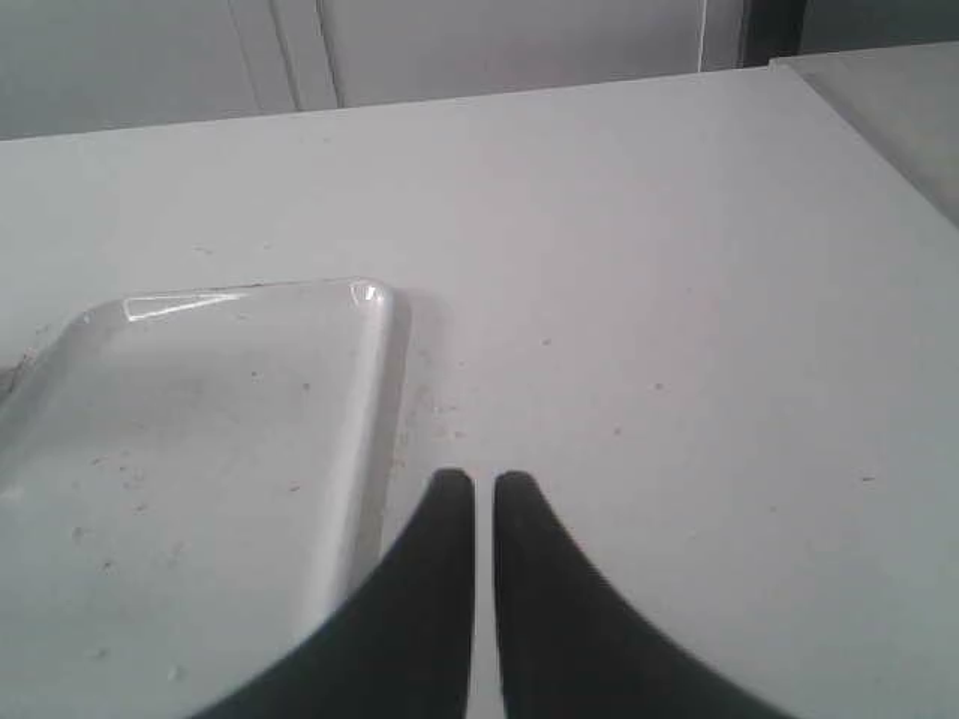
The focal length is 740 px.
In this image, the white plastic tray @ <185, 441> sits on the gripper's left.
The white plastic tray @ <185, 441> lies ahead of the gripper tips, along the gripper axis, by 9in.
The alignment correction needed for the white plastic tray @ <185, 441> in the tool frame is 6in left and 4in down.
